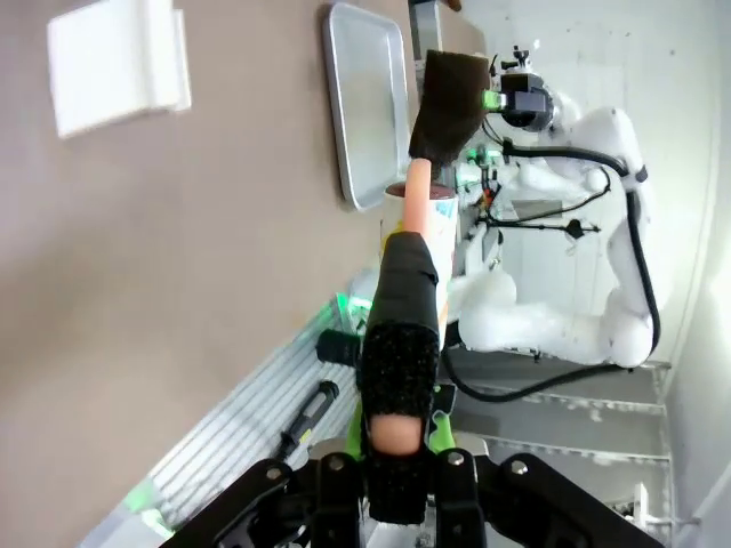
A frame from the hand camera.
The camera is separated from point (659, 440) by 269 cm.
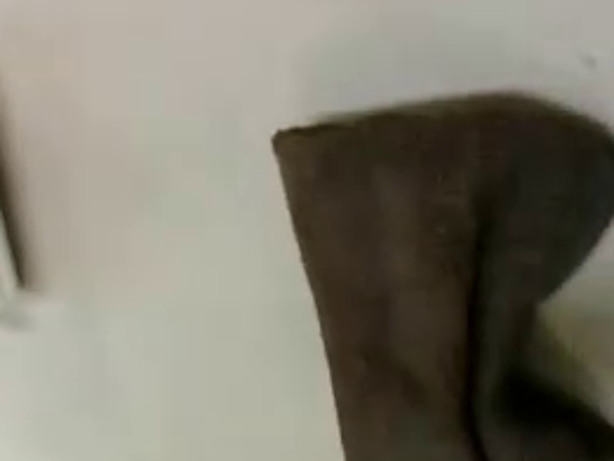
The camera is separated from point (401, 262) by 23 cm.
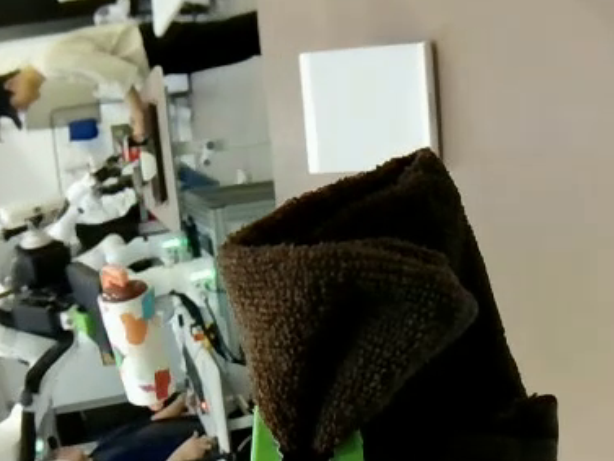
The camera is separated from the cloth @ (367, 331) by 12 cm.
